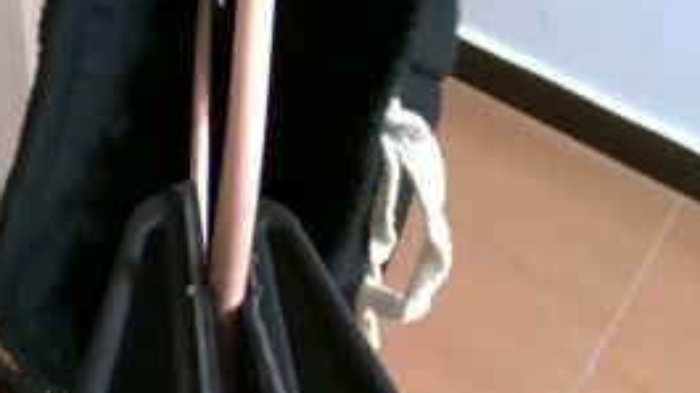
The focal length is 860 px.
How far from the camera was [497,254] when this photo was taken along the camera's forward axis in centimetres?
150.9

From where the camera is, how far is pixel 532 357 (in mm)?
1384

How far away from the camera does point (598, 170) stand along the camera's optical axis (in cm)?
168.0

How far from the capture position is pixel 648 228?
160.3 centimetres

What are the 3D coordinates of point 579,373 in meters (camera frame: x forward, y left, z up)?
(1.381, -0.331, -0.267)

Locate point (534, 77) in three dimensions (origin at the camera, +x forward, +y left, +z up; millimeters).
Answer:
(1675, -314, 209)

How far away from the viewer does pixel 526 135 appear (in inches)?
67.41

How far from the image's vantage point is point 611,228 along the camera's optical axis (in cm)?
159.0

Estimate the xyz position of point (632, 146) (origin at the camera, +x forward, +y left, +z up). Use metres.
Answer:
(1.659, -0.473, 0.083)

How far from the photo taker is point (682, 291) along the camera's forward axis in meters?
1.521

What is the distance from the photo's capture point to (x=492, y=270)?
1.485 meters

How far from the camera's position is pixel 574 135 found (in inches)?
67.30
